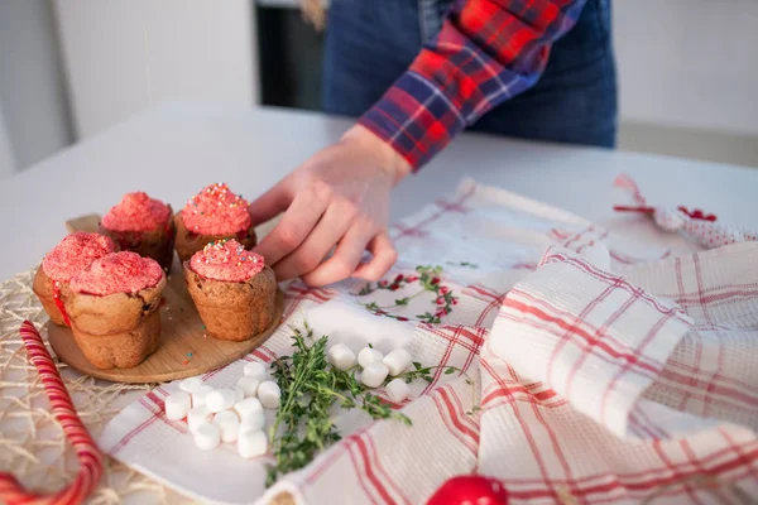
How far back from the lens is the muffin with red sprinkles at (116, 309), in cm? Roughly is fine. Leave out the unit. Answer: 71
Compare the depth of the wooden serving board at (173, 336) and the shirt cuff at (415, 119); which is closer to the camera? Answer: wooden serving board
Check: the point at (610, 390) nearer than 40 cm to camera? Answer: no
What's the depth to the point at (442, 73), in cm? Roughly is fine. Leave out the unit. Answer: 96
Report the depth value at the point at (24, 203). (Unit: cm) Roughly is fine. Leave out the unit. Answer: 99
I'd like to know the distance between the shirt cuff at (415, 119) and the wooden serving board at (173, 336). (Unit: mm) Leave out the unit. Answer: 311
